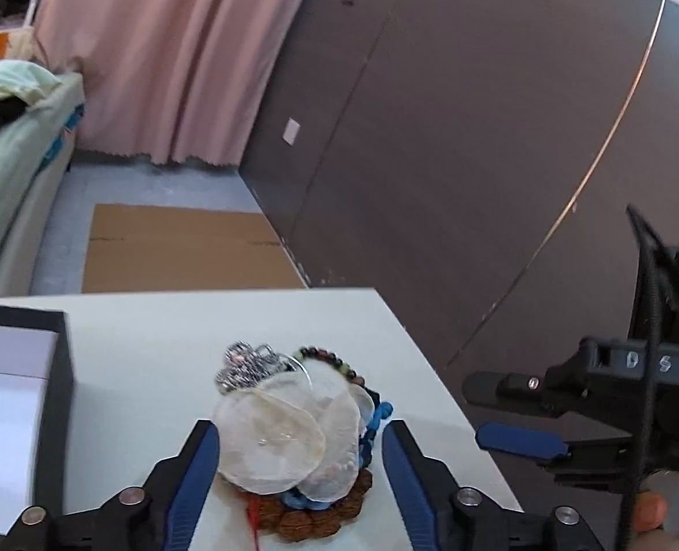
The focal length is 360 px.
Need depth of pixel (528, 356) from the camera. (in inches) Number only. 21.4
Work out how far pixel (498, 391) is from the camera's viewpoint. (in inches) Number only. 5.7
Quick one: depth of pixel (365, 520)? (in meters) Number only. 0.168
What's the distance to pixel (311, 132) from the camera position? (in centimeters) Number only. 113.6
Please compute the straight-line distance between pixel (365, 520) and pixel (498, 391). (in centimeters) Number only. 10.8
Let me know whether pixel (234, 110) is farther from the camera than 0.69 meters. yes
